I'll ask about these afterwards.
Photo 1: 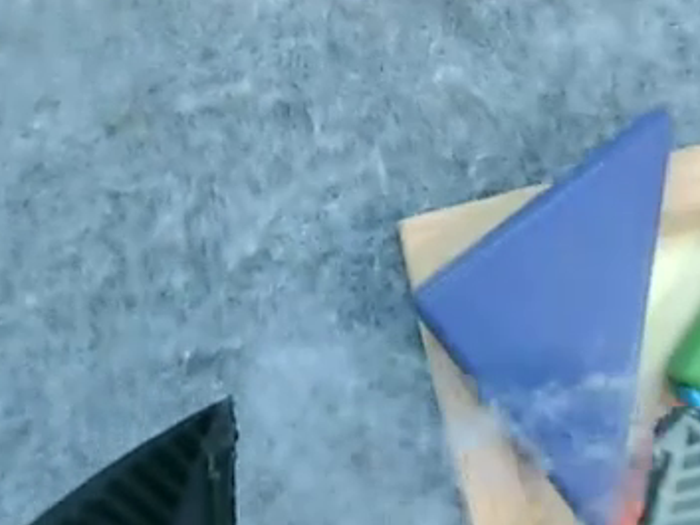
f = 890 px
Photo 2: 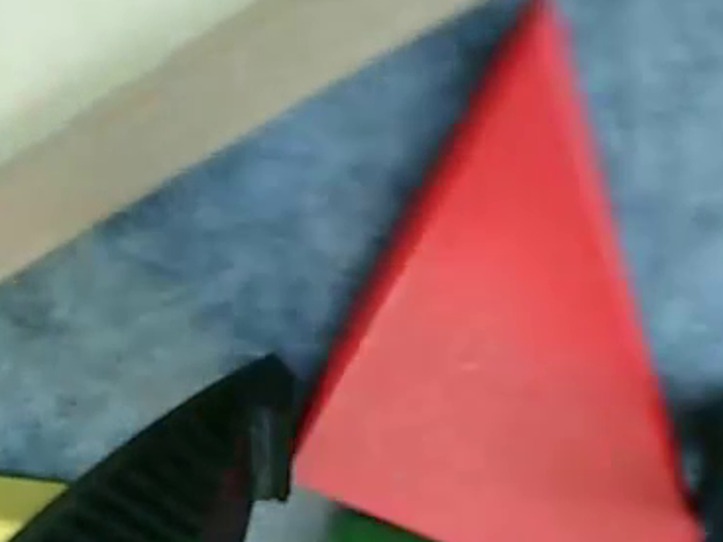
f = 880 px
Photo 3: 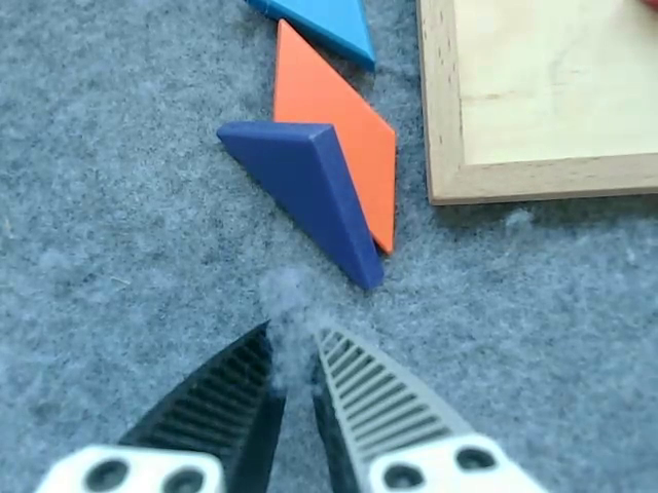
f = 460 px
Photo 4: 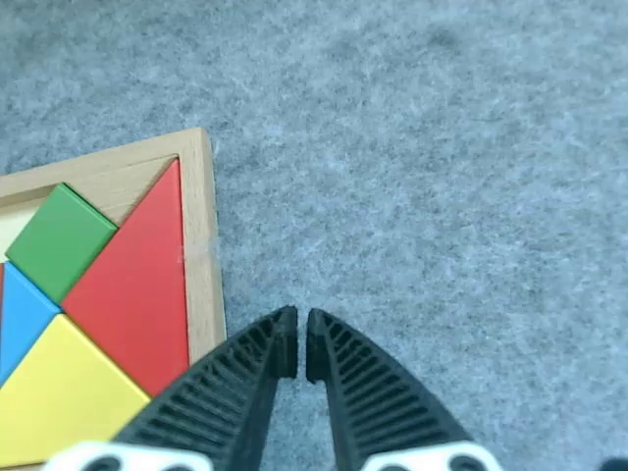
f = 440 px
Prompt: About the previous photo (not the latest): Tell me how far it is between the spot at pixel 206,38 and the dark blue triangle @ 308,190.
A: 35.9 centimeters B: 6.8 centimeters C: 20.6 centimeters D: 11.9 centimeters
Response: B

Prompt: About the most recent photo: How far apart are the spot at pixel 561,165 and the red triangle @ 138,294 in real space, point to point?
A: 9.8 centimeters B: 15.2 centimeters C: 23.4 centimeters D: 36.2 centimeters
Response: B

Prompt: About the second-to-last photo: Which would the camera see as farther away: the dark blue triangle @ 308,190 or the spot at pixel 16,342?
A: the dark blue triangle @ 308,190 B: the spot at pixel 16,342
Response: B

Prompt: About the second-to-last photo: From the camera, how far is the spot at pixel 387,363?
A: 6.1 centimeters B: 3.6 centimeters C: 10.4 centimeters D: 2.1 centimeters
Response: C

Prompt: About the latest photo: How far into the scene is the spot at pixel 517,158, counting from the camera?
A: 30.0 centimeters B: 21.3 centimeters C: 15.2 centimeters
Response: C

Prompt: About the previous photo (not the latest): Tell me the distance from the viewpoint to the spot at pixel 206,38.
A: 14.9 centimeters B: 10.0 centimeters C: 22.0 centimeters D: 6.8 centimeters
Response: A

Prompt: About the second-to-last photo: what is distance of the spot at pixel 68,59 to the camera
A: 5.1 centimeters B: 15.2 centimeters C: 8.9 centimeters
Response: B

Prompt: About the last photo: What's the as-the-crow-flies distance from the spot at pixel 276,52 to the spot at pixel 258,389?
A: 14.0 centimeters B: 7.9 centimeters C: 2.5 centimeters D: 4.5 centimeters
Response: A

